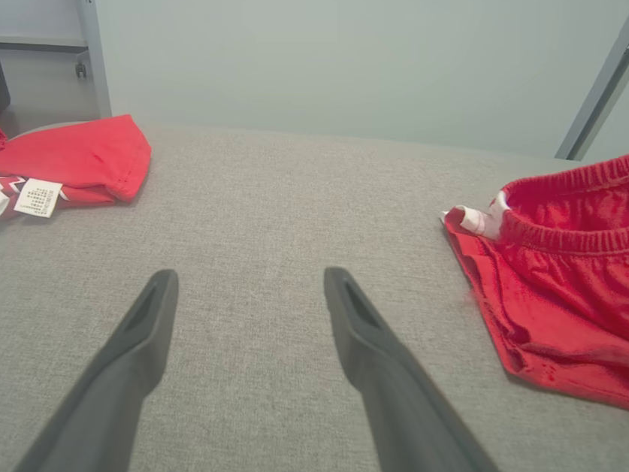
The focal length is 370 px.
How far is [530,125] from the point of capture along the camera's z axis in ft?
2.660

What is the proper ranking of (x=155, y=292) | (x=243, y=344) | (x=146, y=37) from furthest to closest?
(x=146, y=37) → (x=243, y=344) → (x=155, y=292)

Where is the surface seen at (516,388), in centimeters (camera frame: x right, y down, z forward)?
(10.5, 8.0, 21.3)

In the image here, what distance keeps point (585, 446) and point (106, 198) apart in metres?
0.328

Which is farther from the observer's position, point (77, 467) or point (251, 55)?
point (251, 55)

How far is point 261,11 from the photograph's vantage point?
0.643 metres

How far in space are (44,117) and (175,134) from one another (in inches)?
52.15

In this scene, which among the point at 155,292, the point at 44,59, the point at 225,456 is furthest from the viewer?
the point at 44,59

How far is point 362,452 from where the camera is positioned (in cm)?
17.8

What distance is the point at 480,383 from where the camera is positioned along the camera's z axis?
21.1 centimetres

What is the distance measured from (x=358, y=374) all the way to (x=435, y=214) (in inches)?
10.30

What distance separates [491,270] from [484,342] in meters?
0.052

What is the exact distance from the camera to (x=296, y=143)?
422 mm

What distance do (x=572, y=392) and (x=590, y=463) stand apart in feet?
0.109

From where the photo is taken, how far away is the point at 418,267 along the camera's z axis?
0.266 metres

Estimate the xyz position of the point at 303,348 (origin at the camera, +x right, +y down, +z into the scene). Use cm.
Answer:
(-0.7, 6.2, 20.7)

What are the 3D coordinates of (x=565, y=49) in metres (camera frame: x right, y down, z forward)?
(0.454, -0.340, 0.723)

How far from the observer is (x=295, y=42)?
68.0 cm

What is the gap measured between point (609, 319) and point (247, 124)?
675 mm

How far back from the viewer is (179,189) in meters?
0.306

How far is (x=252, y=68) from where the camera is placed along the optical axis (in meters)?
0.701

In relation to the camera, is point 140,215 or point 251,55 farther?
point 251,55
